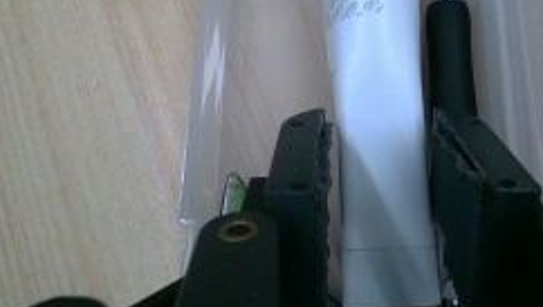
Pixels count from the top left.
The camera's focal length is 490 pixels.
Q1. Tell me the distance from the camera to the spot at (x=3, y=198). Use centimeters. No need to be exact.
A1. Around 14 centimetres

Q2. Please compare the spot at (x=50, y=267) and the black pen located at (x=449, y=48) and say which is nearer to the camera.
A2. The black pen located at (x=449, y=48)

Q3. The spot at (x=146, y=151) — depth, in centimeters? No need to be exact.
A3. Around 14 centimetres

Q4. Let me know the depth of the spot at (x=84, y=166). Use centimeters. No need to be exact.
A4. Around 14 centimetres

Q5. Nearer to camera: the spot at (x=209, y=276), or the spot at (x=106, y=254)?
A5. The spot at (x=209, y=276)

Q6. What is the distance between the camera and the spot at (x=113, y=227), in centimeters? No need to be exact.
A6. Around 13 centimetres

